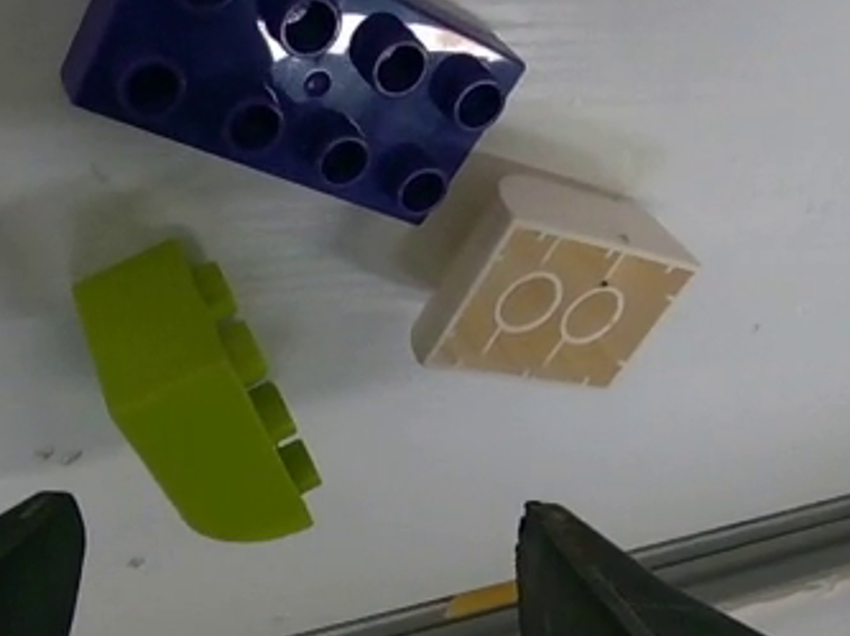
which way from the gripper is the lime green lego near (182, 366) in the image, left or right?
Left.
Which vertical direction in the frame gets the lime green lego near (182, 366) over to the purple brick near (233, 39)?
Up.
